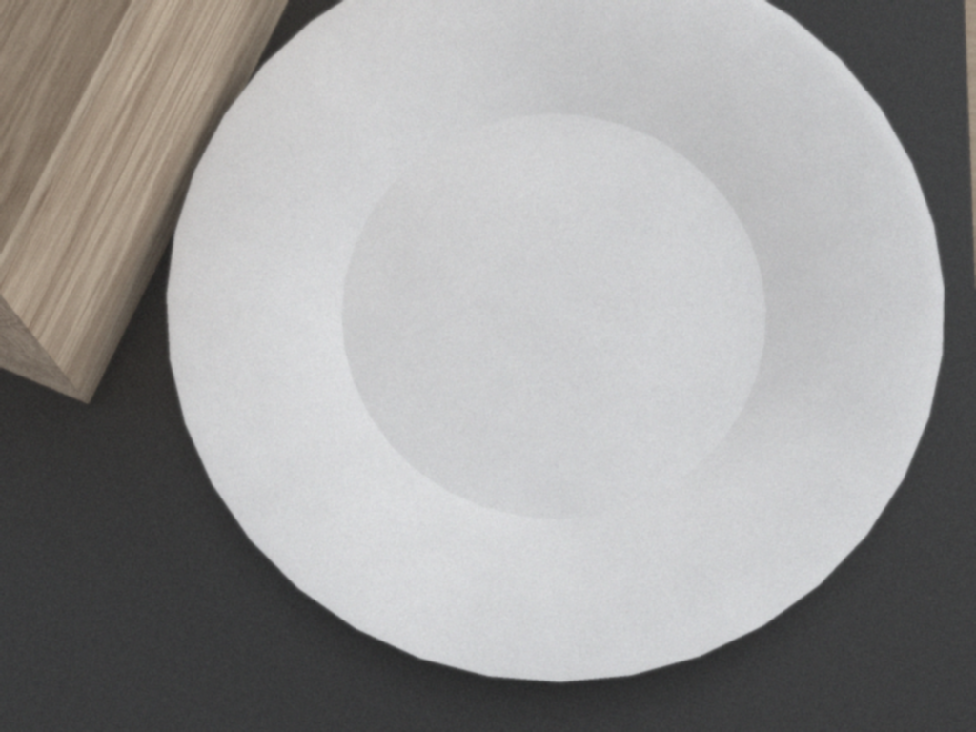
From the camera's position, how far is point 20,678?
419 mm

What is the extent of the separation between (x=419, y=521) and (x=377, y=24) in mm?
109

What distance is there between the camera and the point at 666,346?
17.00 inches

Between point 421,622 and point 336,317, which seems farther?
point 336,317

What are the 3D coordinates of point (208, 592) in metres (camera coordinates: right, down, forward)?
(-0.058, 0.047, 0.423)

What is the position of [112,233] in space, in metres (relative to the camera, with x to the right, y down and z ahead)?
(-0.075, -0.026, 0.406)

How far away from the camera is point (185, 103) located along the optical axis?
41.8 centimetres

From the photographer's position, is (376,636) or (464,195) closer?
(376,636)

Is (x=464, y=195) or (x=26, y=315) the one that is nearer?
(x=26, y=315)

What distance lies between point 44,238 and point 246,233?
0.067 meters

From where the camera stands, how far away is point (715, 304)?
1.424 ft

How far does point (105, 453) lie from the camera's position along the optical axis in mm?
431

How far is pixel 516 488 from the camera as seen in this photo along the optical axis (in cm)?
42.4

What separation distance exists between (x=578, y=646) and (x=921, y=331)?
0.097 metres

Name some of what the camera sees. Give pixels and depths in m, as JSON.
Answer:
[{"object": "plate", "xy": [556, 323], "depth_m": 0.433}]

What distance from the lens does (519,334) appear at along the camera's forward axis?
0.433m

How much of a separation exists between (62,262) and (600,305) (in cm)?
11.6

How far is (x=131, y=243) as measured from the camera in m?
0.420
